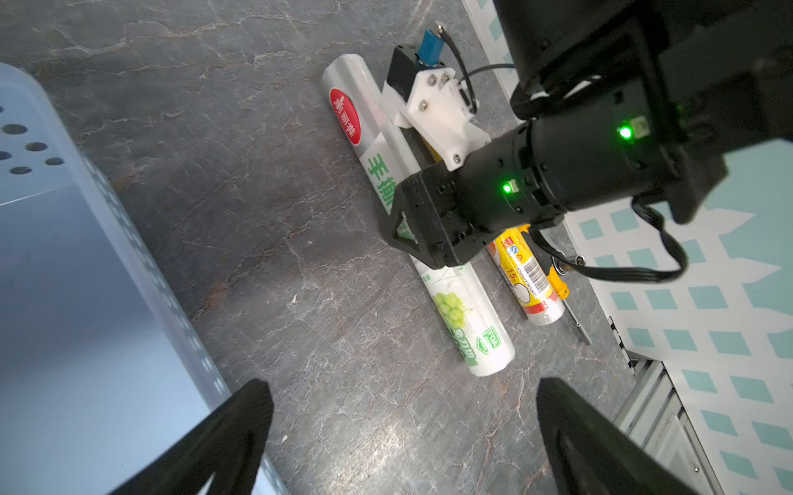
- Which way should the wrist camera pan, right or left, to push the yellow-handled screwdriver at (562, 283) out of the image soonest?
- Left
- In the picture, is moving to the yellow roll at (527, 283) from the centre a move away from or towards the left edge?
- Away from
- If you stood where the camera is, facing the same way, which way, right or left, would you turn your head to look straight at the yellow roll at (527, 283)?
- Right
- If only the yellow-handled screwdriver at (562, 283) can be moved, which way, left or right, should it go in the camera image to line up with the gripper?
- Left
